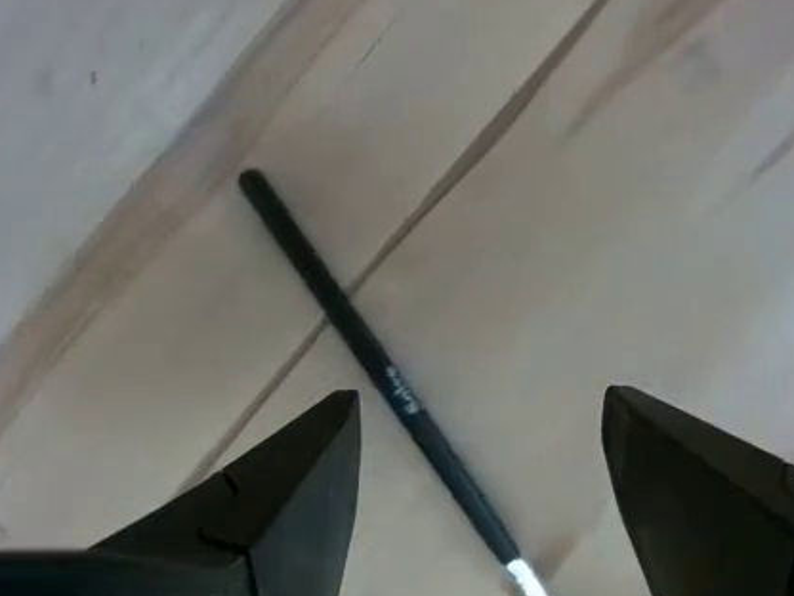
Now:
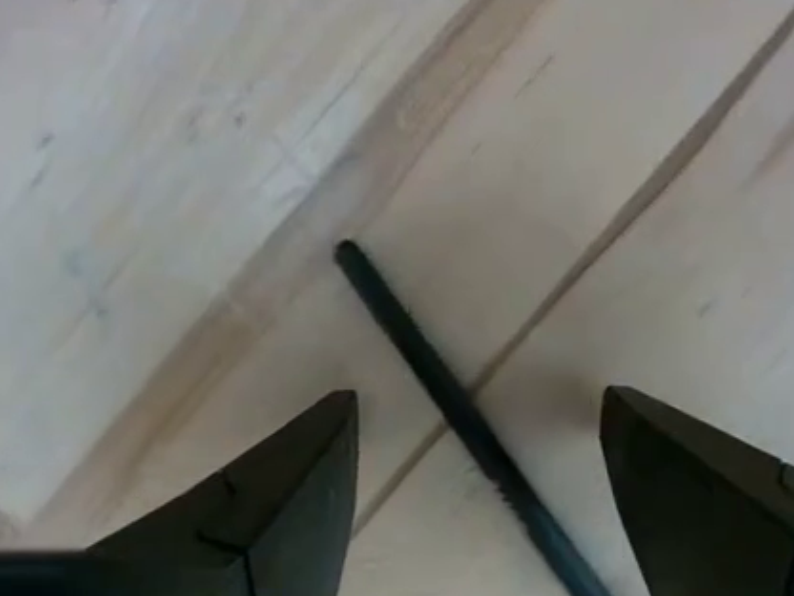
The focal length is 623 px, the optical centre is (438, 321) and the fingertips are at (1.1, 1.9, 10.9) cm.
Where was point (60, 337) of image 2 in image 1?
out of view
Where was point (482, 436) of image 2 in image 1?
[363, 337]
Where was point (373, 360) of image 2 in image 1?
[265, 273]
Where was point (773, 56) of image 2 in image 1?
[581, 37]
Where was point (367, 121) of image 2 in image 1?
[218, 85]
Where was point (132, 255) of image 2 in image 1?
out of view
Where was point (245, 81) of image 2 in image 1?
[95, 41]
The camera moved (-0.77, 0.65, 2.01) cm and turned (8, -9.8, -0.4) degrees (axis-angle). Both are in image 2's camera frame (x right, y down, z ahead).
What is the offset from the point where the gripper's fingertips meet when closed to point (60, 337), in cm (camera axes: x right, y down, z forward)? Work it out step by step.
In image 1: out of view, so can't triangulate
Estimated depth ~ 11.1 cm
Right of the camera = (x - centre x) * depth / focal length = (60 - 438) * 11.1 / 623 = -6.7 cm
Down from the camera = (y - centre y) * depth / focal length = (337 - 321) * 11.1 / 623 = 0.3 cm
Offset = (right, down, depth) - fingertips = (-6.7, 0.3, 11.1) - (1.1, 1.9, 10.9) = (-7.8, -1.6, 0.2) cm
Between the fingers? no
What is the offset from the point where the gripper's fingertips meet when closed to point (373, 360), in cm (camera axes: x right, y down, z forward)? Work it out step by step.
In image 1: (265, 273)
Lens distortion: small
With the camera's turn undone = (265, 273) rotated by (-8, 9.8, 0.4) degrees = (376, 360)
Shift in x = 376 - 373 = 3 px, too small to triangulate
Estimated depth ~ 11.5 cm
Right of the camera = (x - centre x) * depth / focal length = (373 - 438) * 11.5 / 623 = -1.2 cm
Down from the camera = (y - centre y) * depth / focal length = (360 - 321) * 11.5 / 623 = 0.7 cm
Offset = (right, down, depth) - fingertips = (-1.2, 0.7, 11.5) - (1.1, 1.9, 10.9) = (-2.3, -1.2, 0.6) cm
Between the fingers? maybe
